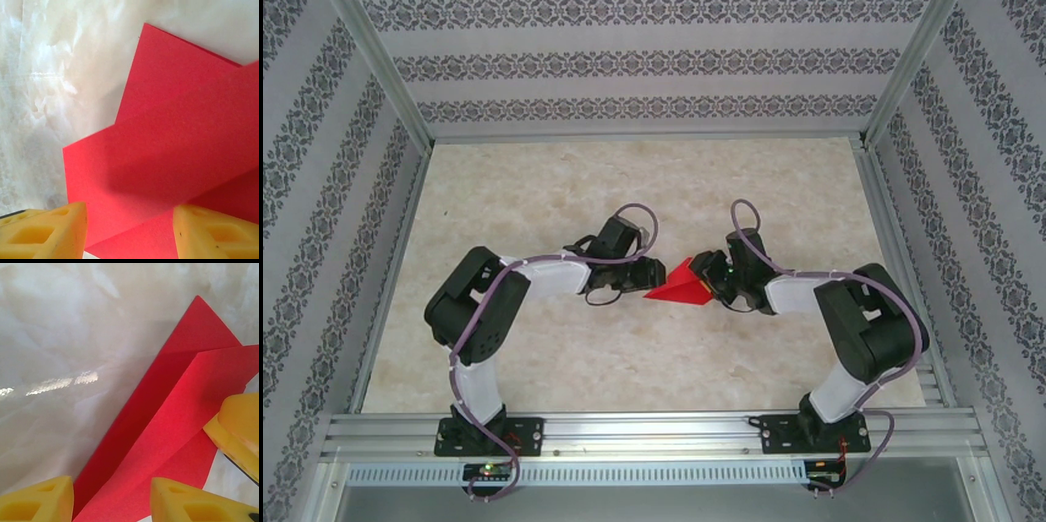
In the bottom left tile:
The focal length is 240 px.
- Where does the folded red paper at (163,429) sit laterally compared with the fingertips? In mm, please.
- right by 24mm
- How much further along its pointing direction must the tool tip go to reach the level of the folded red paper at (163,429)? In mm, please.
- 28mm
